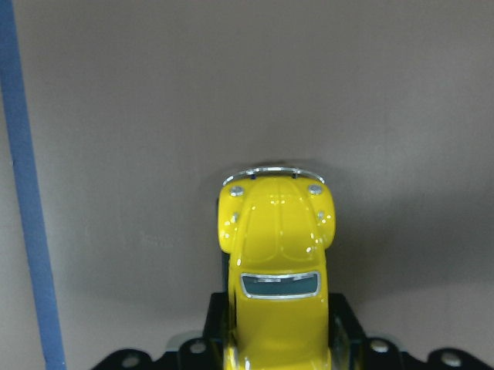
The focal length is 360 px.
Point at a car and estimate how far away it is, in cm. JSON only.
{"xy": [275, 210], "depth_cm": 14.5}
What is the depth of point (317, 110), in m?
0.159
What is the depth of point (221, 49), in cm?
15.4
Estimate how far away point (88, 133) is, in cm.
15.7
